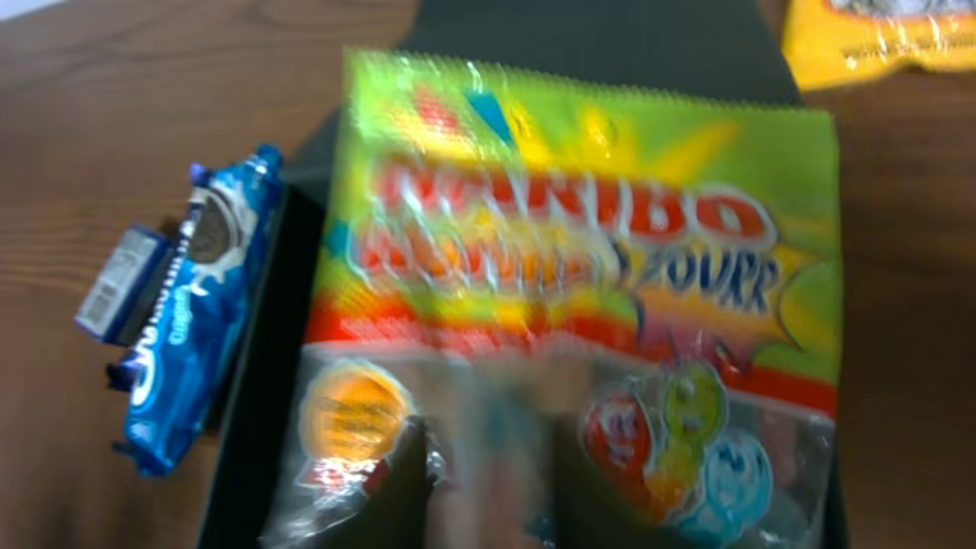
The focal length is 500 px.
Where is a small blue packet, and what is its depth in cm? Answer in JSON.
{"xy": [180, 356], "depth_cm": 26.3}
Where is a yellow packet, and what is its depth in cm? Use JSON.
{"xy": [851, 38], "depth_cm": 21.3}
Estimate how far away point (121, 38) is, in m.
0.489
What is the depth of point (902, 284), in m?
0.194
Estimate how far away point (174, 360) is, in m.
0.262
